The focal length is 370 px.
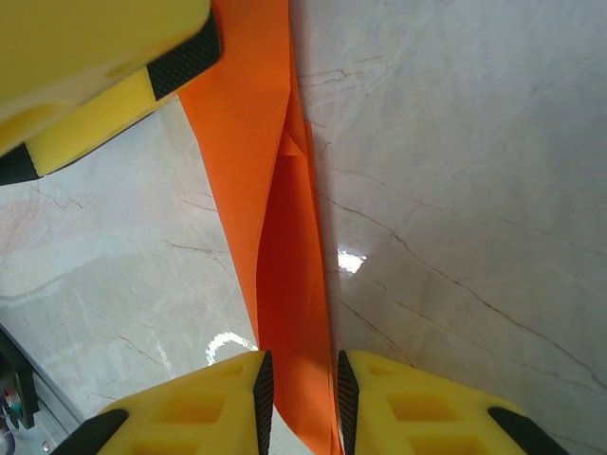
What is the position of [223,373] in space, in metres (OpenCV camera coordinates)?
(-0.016, 0.030, 0.077)

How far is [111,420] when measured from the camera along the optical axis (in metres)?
0.060

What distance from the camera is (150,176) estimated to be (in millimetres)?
136

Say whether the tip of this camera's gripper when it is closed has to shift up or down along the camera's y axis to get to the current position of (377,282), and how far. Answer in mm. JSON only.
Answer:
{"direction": "up", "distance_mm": 23}

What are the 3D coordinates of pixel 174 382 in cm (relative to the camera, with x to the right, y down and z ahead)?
(-2.5, 3.0, 7.3)

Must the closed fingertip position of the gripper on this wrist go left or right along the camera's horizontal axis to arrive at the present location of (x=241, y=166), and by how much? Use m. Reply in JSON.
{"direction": "left", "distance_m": 0.017}

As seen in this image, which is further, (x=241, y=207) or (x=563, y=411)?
(x=241, y=207)

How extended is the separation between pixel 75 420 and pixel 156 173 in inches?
9.19

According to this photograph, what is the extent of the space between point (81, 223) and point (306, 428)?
14.5 centimetres

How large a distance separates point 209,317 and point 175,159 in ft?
0.185

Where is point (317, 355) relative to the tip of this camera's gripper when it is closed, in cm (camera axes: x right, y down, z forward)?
(0.3, -0.1, 0.8)

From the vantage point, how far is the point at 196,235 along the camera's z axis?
12.7 cm

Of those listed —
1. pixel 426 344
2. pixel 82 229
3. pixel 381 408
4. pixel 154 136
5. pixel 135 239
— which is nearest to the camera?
pixel 381 408

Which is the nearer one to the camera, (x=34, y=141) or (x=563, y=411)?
(x=563, y=411)

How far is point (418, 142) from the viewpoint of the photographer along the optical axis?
0.075 m

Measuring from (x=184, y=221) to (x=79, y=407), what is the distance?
0.208 m

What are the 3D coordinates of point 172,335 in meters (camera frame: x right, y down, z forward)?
(-0.052, 0.044, 0.153)

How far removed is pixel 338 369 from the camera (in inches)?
3.65

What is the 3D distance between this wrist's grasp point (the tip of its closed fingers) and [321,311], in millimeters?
15

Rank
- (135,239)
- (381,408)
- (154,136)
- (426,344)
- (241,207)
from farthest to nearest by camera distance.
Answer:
(135,239) > (154,136) > (241,207) > (426,344) > (381,408)

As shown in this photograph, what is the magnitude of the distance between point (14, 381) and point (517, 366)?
38.7 cm

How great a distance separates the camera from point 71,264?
20.2 centimetres

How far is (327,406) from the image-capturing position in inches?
4.03

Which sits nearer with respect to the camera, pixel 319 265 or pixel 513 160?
pixel 513 160

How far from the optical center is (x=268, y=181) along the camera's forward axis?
0.097m

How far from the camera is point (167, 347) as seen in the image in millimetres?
158

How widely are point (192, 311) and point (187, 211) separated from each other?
3.9 cm
